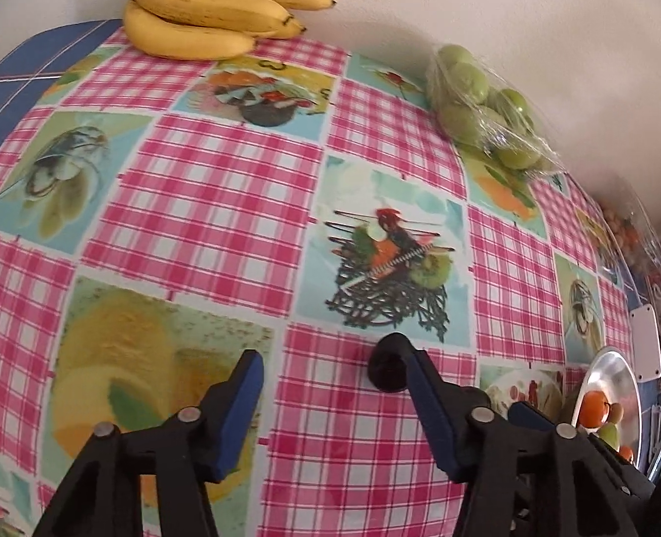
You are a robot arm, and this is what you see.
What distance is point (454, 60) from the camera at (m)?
roughly 0.232 m

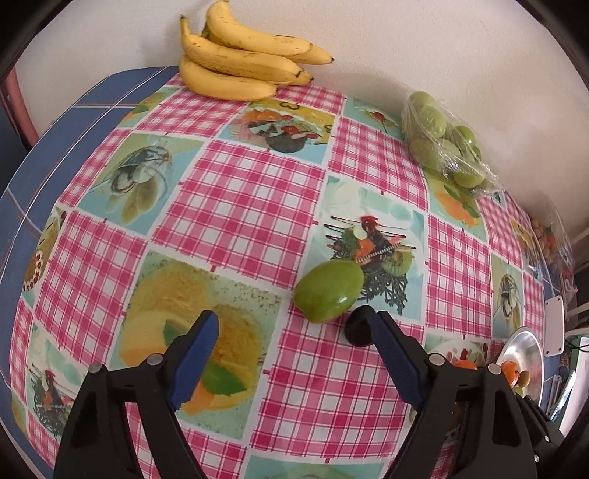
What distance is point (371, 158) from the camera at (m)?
roughly 0.237 m

